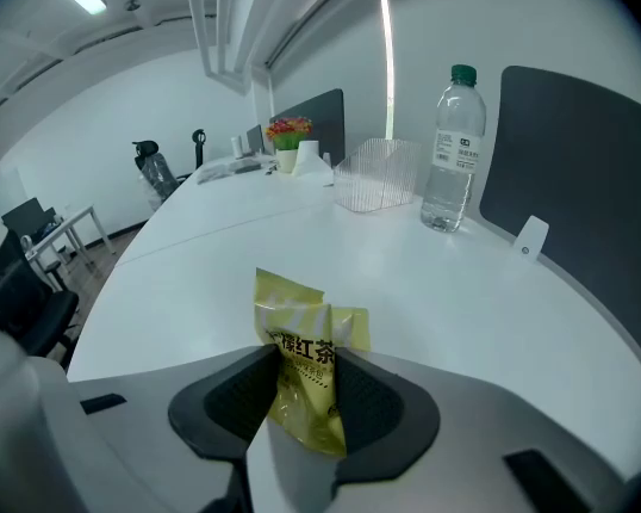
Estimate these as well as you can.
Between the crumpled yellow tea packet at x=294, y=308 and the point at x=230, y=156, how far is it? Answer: 2.164 m
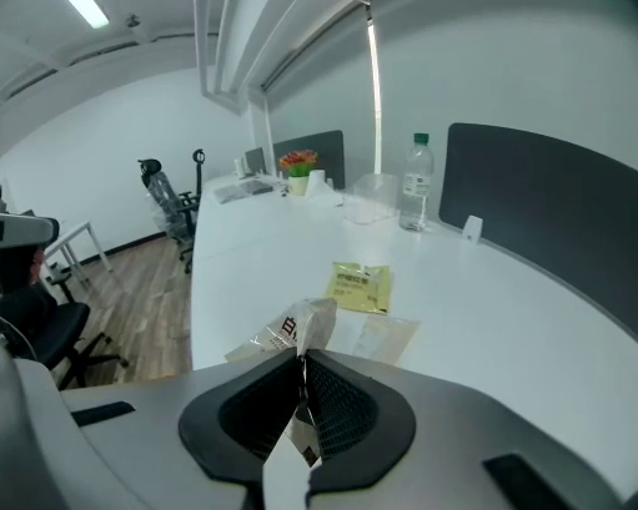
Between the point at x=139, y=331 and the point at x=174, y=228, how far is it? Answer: 0.954 m
